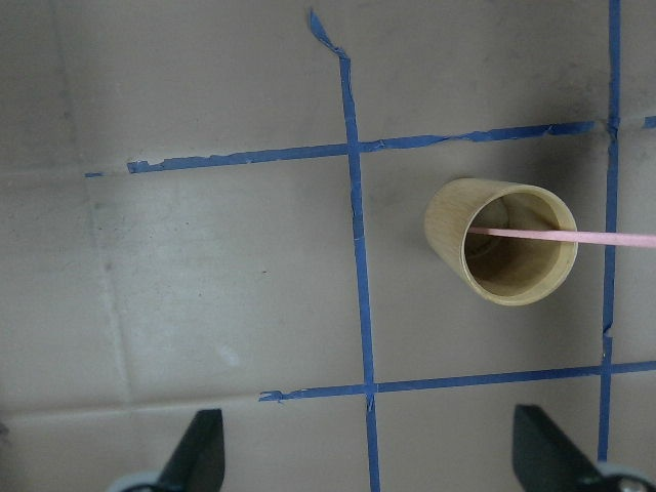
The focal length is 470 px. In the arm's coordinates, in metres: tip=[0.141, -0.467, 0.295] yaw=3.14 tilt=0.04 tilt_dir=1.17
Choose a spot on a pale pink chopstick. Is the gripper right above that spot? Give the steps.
Pale pink chopstick: at (575, 236)
Going straight down, the gripper lands at: (348, 266)
Error right in the picture ≈ 0.149 m
Error up in the picture ≈ 0.041 m
Picture right, in the arm's axes = (cos(yaw), sin(yaw)) = (cos(3.14), sin(3.14)) = (-1.000, 0.002)
Picture up, in the arm's axes = (-sin(yaw), cos(yaw)) = (-0.002, -1.000)
Move = error right × picture right + error up × picture up = 0.149 × (-1.000, 0.002) + 0.041 × (-0.002, -1.000) = (-0.149, -0.041) m
New position = tip + move = (0.141, -0.467) + (-0.149, -0.041) = (-0.008, -0.508) m
Length of the move = √((-0.149)² + (-0.041)²) = 0.155 m
Lined up (within 0.02 m)? 0.155 ≥ 0.02, so no
